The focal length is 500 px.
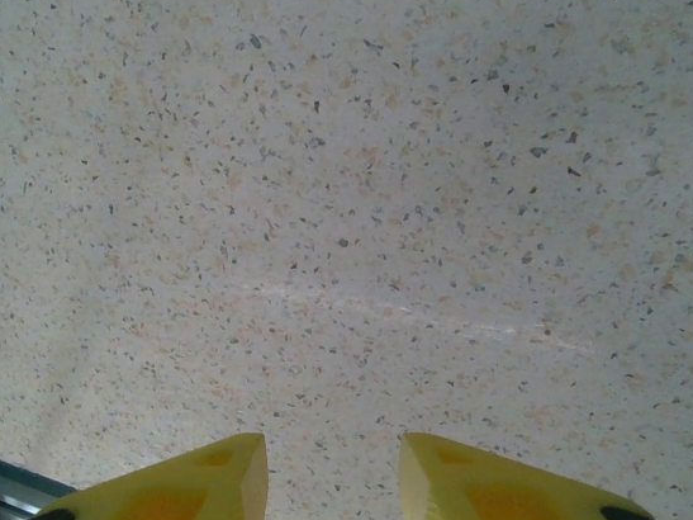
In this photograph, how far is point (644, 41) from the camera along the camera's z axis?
13.6 centimetres

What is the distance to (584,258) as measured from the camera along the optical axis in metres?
0.159

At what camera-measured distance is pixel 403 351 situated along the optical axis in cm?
19.1

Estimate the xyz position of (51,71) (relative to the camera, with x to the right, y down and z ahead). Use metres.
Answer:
(-0.118, -0.075, 0.193)

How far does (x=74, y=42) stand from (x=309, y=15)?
0.318ft

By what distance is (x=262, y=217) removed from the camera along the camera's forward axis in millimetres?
188

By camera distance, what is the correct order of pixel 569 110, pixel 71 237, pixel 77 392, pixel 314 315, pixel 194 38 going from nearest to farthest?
1. pixel 569 110
2. pixel 194 38
3. pixel 314 315
4. pixel 71 237
5. pixel 77 392

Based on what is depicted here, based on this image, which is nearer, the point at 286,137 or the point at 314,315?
the point at 286,137

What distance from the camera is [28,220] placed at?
22.6 cm

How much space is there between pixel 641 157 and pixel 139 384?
0.231 meters

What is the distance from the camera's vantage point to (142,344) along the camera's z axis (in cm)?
23.2

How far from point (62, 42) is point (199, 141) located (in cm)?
6.7

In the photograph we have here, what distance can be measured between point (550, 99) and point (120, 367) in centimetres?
22.1

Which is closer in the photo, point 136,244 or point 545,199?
point 545,199

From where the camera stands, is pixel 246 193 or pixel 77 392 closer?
pixel 246 193

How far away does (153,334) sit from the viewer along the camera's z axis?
22.7cm

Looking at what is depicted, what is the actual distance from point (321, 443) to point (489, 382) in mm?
82

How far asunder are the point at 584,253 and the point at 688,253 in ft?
0.091

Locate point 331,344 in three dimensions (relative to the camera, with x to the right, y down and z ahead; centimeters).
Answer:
(-0.6, 3.4, 19.9)

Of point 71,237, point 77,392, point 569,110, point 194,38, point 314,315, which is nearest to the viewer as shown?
point 569,110

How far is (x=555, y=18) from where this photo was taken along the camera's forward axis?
5.49 inches

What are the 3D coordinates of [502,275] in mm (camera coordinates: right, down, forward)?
(52, 5, 169)

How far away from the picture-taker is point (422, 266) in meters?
0.177
